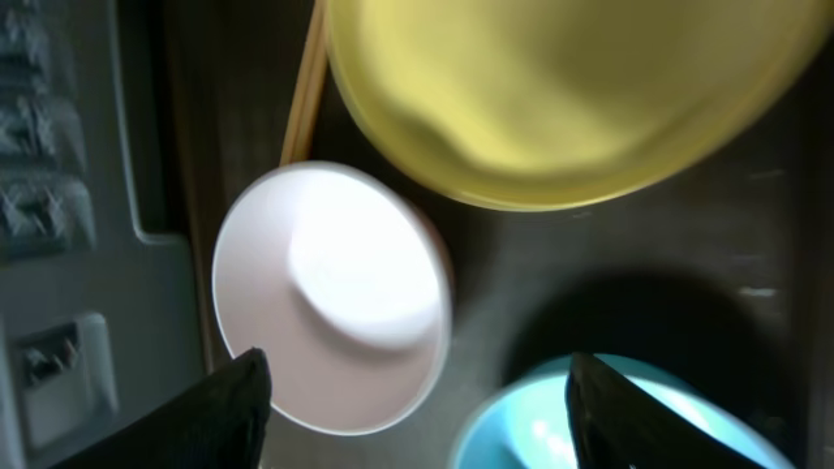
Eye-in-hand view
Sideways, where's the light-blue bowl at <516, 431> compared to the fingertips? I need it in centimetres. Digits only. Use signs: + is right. 4.9
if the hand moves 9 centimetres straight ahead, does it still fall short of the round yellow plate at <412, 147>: Yes.
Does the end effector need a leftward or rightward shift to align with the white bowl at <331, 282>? left
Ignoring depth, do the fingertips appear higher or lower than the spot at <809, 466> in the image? Higher.
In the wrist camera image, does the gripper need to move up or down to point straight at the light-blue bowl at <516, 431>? down
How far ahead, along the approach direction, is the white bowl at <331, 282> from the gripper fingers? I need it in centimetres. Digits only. 12.9
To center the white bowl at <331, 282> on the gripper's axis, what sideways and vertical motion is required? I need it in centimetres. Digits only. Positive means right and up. [-4.6, -5.0]
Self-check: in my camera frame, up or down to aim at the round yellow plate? up
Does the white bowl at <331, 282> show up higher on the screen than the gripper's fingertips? Yes.
